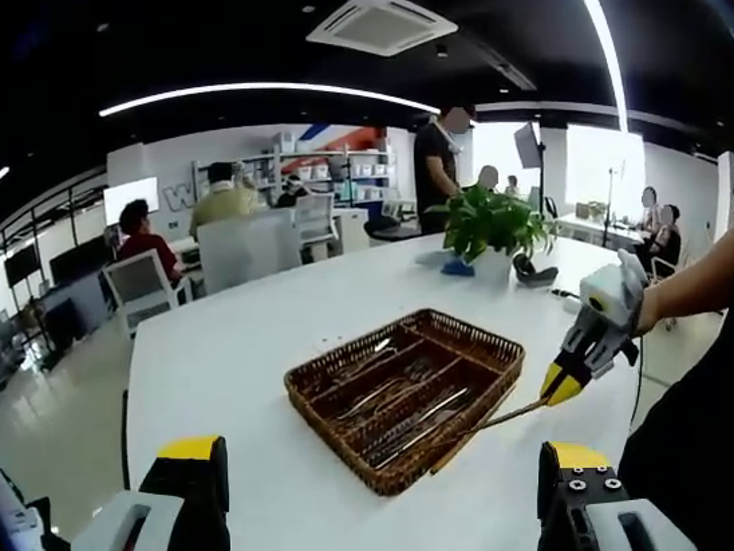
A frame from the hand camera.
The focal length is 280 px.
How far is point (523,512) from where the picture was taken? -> roughly 0.201m
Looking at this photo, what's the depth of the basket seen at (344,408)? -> roughly 0.400m
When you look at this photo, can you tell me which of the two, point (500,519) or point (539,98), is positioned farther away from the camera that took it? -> point (539,98)
